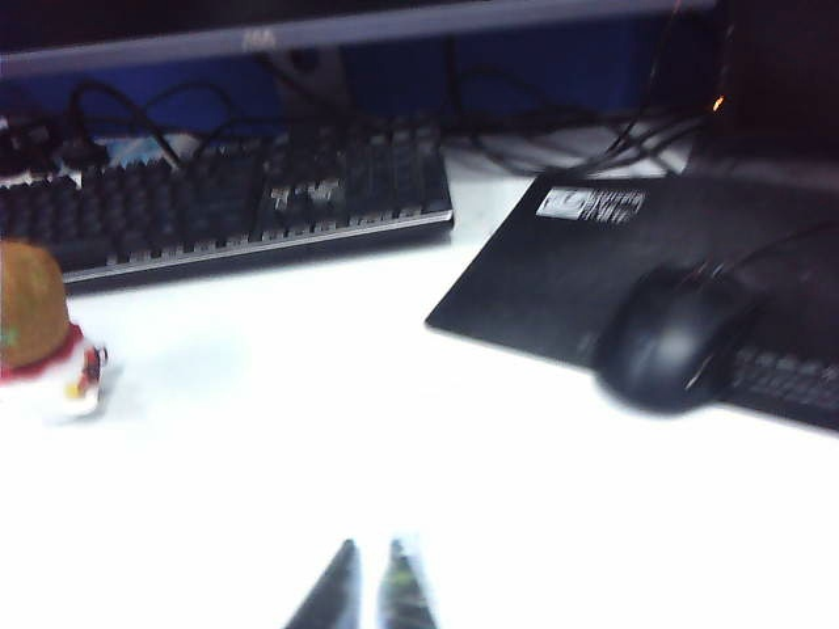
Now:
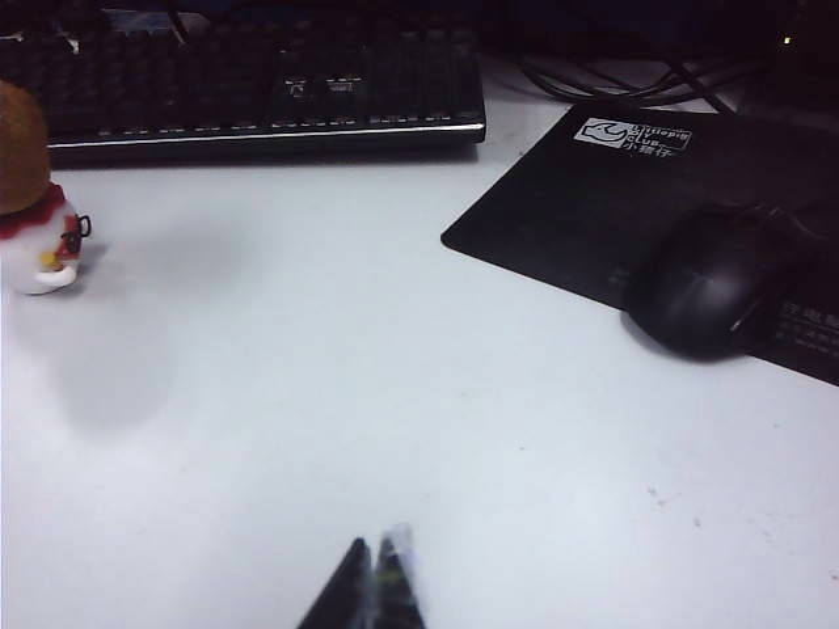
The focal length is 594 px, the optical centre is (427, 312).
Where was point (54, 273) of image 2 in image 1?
[78, 402]
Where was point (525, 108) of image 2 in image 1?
[490, 186]
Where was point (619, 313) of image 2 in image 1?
[591, 377]
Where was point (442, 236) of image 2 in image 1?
[425, 321]
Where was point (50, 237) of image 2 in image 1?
[72, 373]
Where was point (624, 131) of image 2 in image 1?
[581, 201]
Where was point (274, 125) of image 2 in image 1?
[264, 237]
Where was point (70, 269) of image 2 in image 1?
[91, 397]
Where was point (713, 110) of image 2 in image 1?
[661, 171]
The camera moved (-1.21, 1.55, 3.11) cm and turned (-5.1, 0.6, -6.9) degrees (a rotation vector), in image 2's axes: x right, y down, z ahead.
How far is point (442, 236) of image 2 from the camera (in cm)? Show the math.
In image 1: (425, 321)
Lens distortion: small
With the camera's turn undone = (425, 321) rotated by (5.1, -0.6, 6.9) degrees = (421, 267)
Disparity in y = 267 − 236 = 31 px
Pixels from centre = 267 − 312 = -45 px
Depth = (focal length × move down − pixels from centre × move ahead) / disparity = (594 × 1.55 − (-45) × 3.11) / 31 = (920.7 − (-139.95)) / 31 = 1060.65 / 31 = 34.2 cm
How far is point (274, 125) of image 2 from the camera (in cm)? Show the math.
In image 1: (264, 237)
Lens distortion: small
With the camera's turn undone = (264, 237) rotated by (5.1, -0.6, 6.9) degrees = (268, 162)
Disparity in y = 162 − 125 = 37 px
Pixels from centre = 162 − 312 = -150 px
Depth = (focal length × move down − pixels from centre × move ahead) / disparity = (594 × 1.55 − (-150) × 3.11) / 37 = (920.7 − (-466.5)) / 37 = 1387.2 / 37 = 37.5 cm
